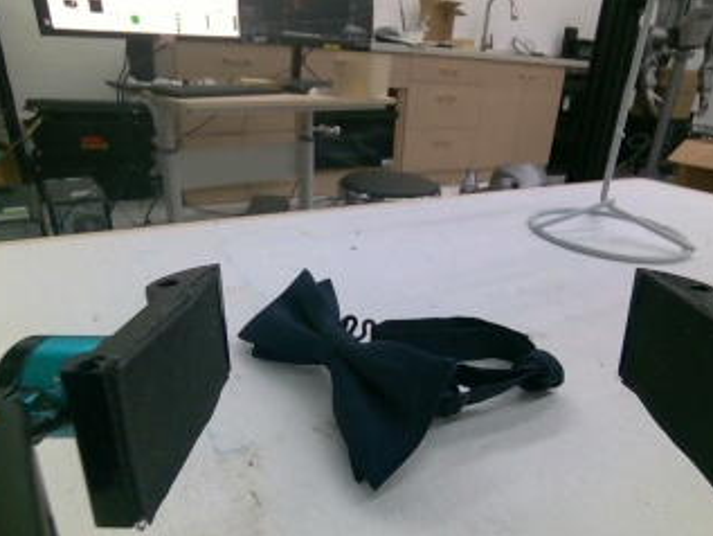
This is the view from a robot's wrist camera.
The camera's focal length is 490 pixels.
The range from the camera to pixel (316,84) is 180.1 cm.
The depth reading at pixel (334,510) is 15.8 cm.
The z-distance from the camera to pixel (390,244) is 38.4 cm.
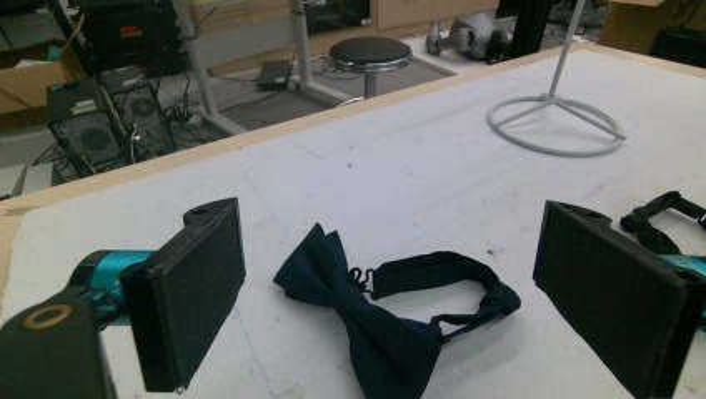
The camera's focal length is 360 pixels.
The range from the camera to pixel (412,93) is 52.8 cm.
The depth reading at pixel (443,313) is 22.0 cm.
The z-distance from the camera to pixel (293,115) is 188.5 cm.
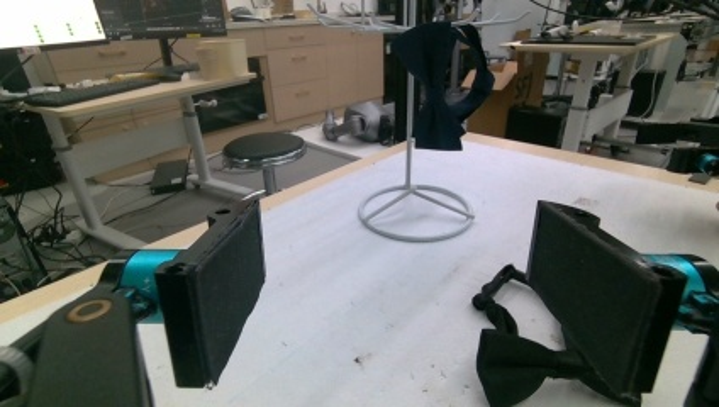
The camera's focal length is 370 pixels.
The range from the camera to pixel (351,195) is 49.5 cm.
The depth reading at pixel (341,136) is 274.5 cm.
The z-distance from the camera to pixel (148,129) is 172.0 cm.
